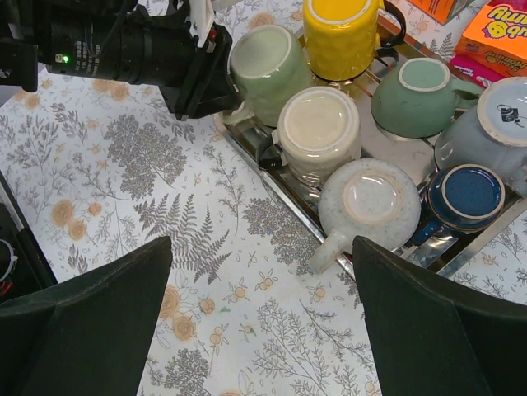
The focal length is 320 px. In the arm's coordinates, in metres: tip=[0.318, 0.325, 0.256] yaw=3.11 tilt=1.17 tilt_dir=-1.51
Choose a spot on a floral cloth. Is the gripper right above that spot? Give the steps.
Floral cloth: pixel (107, 175)
Where the gripper would land: (310, 276)
Gap right in the picture ≈ -0.290 m
Gap up in the picture ≈ 0.147 m
Picture right, in the arm's axes = (cos(yaw), sin(yaw)) = (cos(3.11), sin(3.11)) = (-1.000, 0.032)
Picture up, in the arm's axes = (-sin(yaw), cos(yaw)) = (-0.032, -1.000)
Move = gap right × picture right + gap up × picture up = -0.290 × (-1.000, 0.032) + 0.147 × (-0.032, -1.000) = (0.285, -0.156) m
Target = tip + move = (0.318, 0.325) + (0.285, -0.156) = (0.603, 0.169) m
Length of the move = √(0.285² + (-0.156)²) = 0.325 m
Lined up (within 0.02 m)? 0.325 ≥ 0.02, so no
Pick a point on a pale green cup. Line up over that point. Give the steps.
Pale green cup: pixel (416, 101)
Where the gripper would land: (310, 276)
Gap right in the picture ≈ 0.124 m
Gap up in the picture ≈ 0.174 m
Picture right, in the arm's axes = (cos(yaw), sin(yaw)) = (cos(3.11), sin(3.11)) = (-1.000, 0.032)
Picture up, in the arm's axes = (-sin(yaw), cos(yaw)) = (-0.032, -1.000)
Move = gap right × picture right + gap up × picture up = 0.124 × (-1.000, 0.032) + 0.174 × (-0.032, -1.000) = (-0.130, -0.170) m
Target = tip + move = (0.318, 0.325) + (-0.130, -0.170) = (0.188, 0.155) m
Length of the move = √((-0.130)² + (-0.170)²) = 0.214 m
Lined up before the move (within 0.02 m)? 0.214 ≥ 0.02, so no
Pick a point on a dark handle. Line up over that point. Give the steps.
Dark handle: pixel (387, 43)
Where the gripper would land: (310, 276)
Gap right in the picture ≈ 0.111 m
Gap up in the picture ≈ 0.286 m
Picture right, in the arm's axes = (cos(yaw), sin(yaw)) = (cos(3.11), sin(3.11)) = (-1.000, 0.032)
Picture up, in the arm's axes = (-sin(yaw), cos(yaw)) = (-0.032, -1.000)
Move = gap right × picture right + gap up × picture up = 0.111 × (-1.000, 0.032) + 0.286 × (-0.032, -1.000) = (-0.120, -0.282) m
Target = tip + move = (0.318, 0.325) + (-0.120, -0.282) = (0.198, 0.043) m
Length of the move = √((-0.120)² + (-0.282)²) = 0.306 m
Lined up before the move (within 0.02 m)? 0.306 ≥ 0.02, so no
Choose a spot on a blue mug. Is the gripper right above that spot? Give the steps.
Blue mug: pixel (464, 198)
Where the gripper would land: (310, 276)
Gap right in the picture ≈ 0.144 m
Gap up in the picture ≈ 0.059 m
Picture right, in the arm's axes = (cos(yaw), sin(yaw)) = (cos(3.11), sin(3.11)) = (-1.000, 0.032)
Picture up, in the arm's axes = (-sin(yaw), cos(yaw)) = (-0.032, -1.000)
Move = gap right × picture right + gap up × picture up = 0.144 × (-1.000, 0.032) + 0.059 × (-0.032, -1.000) = (-0.146, -0.054) m
Target = tip + move = (0.318, 0.325) + (-0.146, -0.054) = (0.172, 0.271) m
Length of the move = √((-0.146)² + (-0.054)²) = 0.156 m
Lined up (within 0.02 m)? 0.156 ≥ 0.02, so no
